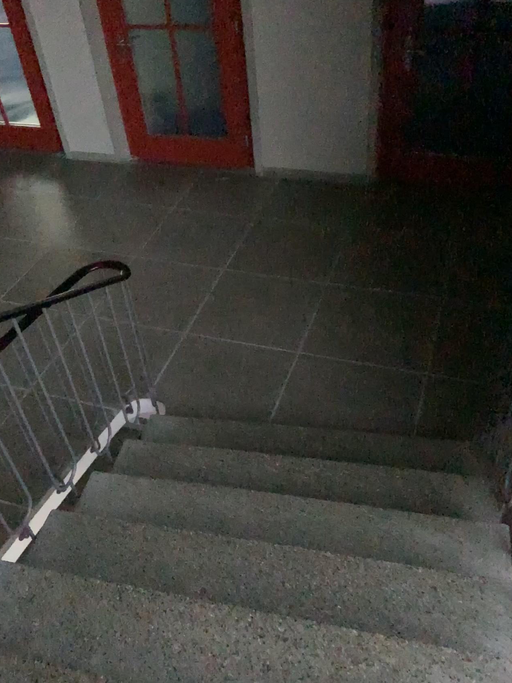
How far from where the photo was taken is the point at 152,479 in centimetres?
273

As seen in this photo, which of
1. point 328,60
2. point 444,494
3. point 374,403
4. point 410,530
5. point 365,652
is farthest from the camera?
point 328,60

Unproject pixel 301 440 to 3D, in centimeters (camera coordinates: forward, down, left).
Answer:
(308, 47, -22)

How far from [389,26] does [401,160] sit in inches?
38.8

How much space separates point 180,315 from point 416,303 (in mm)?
1479

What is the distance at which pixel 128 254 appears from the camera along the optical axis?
4.62 m

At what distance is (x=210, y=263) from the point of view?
14.7ft

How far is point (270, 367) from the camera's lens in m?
3.70

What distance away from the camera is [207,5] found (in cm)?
470

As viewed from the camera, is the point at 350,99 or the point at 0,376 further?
the point at 350,99

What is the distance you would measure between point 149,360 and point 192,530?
1626mm

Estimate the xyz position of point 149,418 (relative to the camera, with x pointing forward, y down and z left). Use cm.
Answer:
(336, 40, 55)

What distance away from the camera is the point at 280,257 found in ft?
14.7

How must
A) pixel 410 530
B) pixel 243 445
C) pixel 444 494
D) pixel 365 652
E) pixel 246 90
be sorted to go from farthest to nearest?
pixel 246 90 > pixel 243 445 > pixel 444 494 > pixel 410 530 > pixel 365 652

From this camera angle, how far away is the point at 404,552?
2206 mm

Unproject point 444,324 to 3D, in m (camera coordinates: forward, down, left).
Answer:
(3.84, -0.10, -1.11)

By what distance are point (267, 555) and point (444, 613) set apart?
573 millimetres

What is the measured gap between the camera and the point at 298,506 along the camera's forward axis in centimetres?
250

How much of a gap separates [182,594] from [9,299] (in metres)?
2.85

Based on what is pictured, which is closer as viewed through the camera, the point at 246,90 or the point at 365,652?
the point at 365,652

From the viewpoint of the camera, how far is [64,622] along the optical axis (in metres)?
1.85

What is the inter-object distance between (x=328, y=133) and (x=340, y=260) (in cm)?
116

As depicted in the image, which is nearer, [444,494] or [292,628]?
[292,628]
